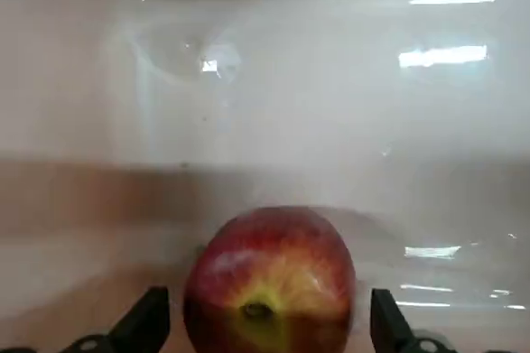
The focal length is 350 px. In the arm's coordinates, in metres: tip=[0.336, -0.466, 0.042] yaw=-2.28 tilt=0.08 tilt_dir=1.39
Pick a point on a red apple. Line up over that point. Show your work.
Red apple: at (271, 292)
Where the gripper would land: (271, 294)
Offset right in the picture ≈ 0.002 m
Offset up in the picture ≈ 0.013 m
Picture right, in the arm's axes = (cos(yaw), sin(yaw)) = (cos(-2.28), sin(-2.28)) = (-0.651, -0.759)
Picture up, in the arm's axes = (-sin(yaw), cos(yaw)) = (0.759, -0.651)
Move = offset right * picture right + offset up * picture up = 0.002 * (-0.651, -0.759) + 0.013 * (0.759, -0.651) = (0.009, -0.010) m
Goal = tip + move = (0.336, -0.466) + (0.009, -0.010) = (0.345, -0.476) m
Distance to move = sqrt(0.009^2 + (-0.010)^2) = 0.013 m
Lined up to begin with (within 0.02 m)? 0.013 < 0.02, so yes
